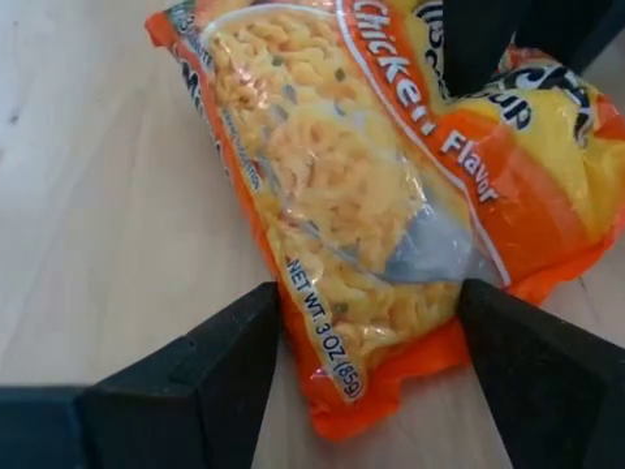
Point (254, 440) sits 0.077 m from the camera.
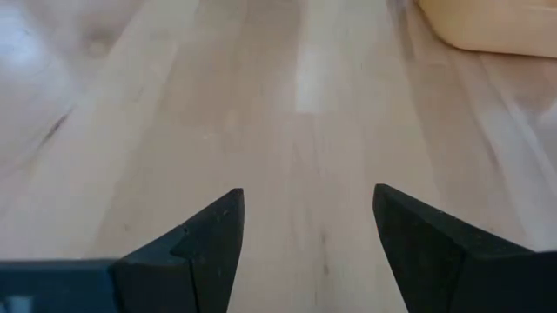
Point (212, 196) sits 0.153 m from the camera.
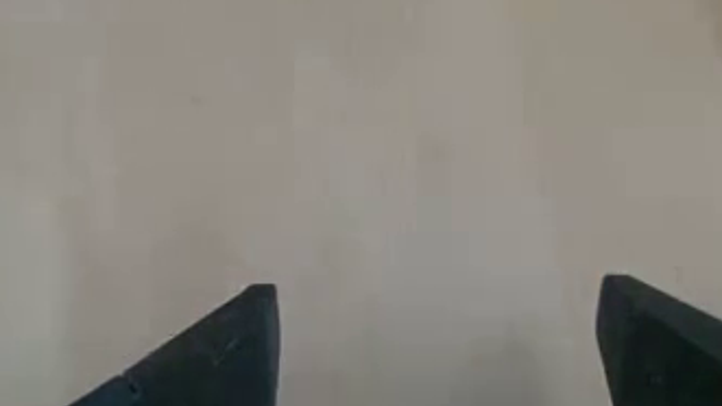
Point (38, 328) sits 0.122 m from the camera.
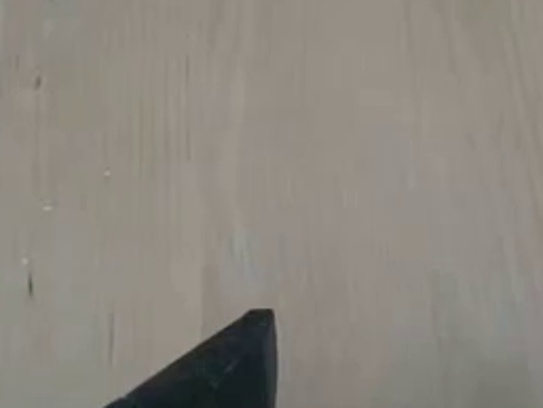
Point (89, 47) sits 0.161 m from the camera.
